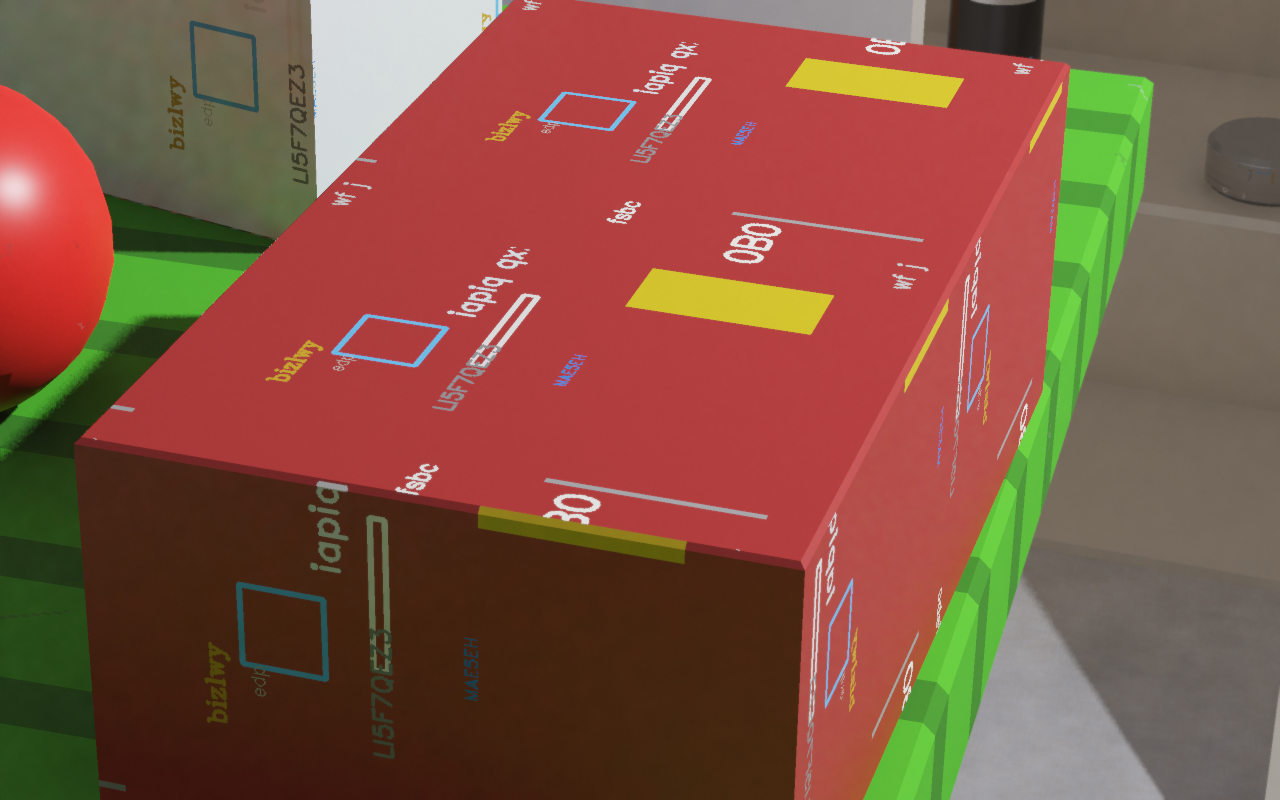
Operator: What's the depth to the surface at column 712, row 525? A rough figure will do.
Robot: 403 mm.
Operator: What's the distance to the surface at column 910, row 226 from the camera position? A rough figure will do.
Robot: 483 mm.
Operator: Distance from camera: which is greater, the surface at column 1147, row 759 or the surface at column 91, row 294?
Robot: The surface at column 1147, row 759.
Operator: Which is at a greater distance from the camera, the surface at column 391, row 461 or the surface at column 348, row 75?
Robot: The surface at column 348, row 75.
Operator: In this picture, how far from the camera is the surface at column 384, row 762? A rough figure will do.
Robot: 429 mm.
